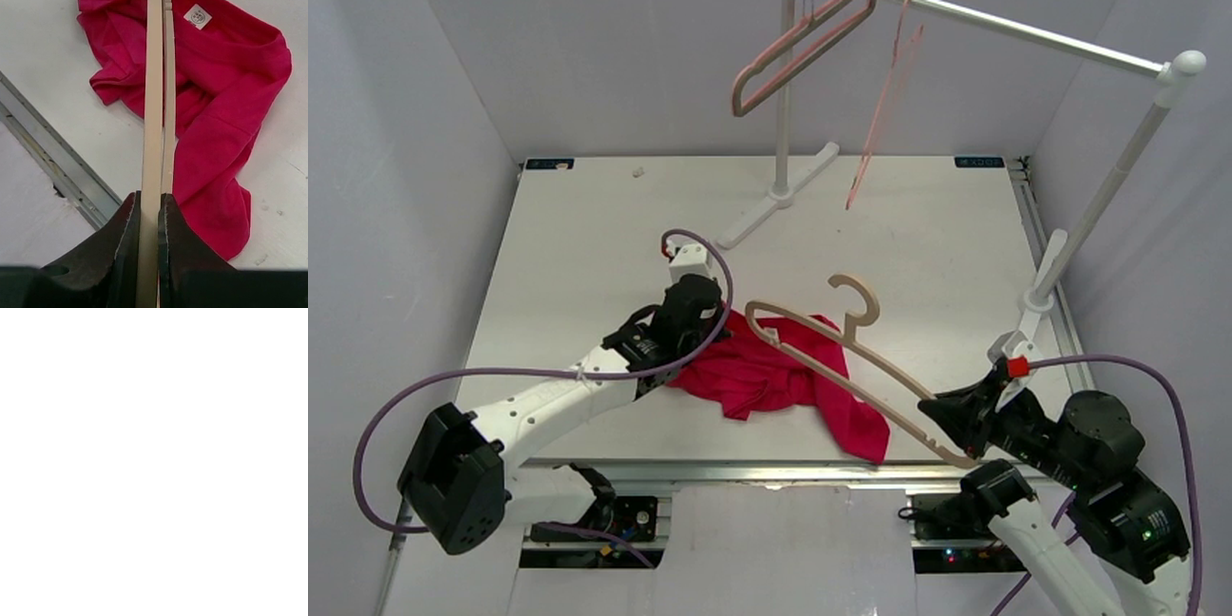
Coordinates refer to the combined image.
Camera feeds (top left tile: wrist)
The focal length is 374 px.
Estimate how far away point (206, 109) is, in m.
0.399
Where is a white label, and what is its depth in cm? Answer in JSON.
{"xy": [197, 15], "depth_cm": 41.8}
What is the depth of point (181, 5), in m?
0.424
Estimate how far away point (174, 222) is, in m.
0.105
